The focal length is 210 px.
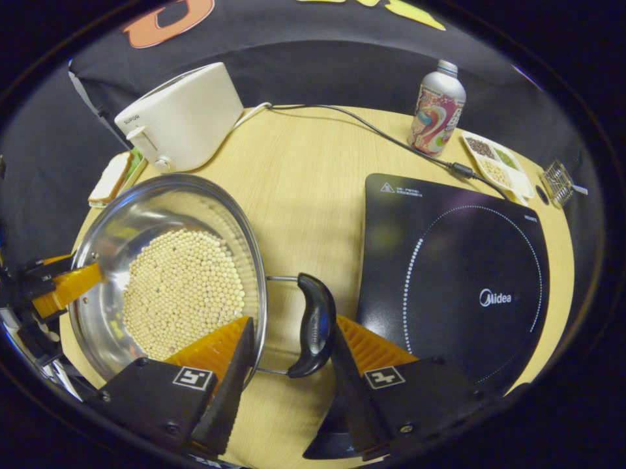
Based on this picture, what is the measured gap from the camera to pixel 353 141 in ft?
1.025

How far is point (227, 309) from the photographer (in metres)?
0.175

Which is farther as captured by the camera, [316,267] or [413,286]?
[316,267]

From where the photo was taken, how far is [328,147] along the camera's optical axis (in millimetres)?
306

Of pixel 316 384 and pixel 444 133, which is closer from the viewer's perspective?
pixel 316 384

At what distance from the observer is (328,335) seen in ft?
0.387

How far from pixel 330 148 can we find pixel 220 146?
0.660 ft

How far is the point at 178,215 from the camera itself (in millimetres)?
195

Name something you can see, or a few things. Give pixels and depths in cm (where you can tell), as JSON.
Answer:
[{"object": "black cord", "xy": [390, 140]}, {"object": "patterned bottle", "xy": [437, 107], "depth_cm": 19.4}, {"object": "small divided dish", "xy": [495, 163]}, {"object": "induction cooktop", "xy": [455, 281], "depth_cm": 14.9}]

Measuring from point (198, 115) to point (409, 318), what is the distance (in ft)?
1.234

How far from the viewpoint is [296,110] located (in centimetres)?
38.2

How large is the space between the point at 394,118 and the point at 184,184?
409mm

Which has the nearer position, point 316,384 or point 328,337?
point 328,337

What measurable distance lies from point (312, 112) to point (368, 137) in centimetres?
14.5

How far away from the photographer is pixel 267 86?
390 mm

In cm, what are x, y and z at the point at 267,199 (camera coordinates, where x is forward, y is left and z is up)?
(26.2, 5.8, 5.1)

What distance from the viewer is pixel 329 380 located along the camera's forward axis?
0.153 m

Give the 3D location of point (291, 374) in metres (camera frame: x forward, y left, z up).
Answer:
(0.107, 0.010, -0.101)
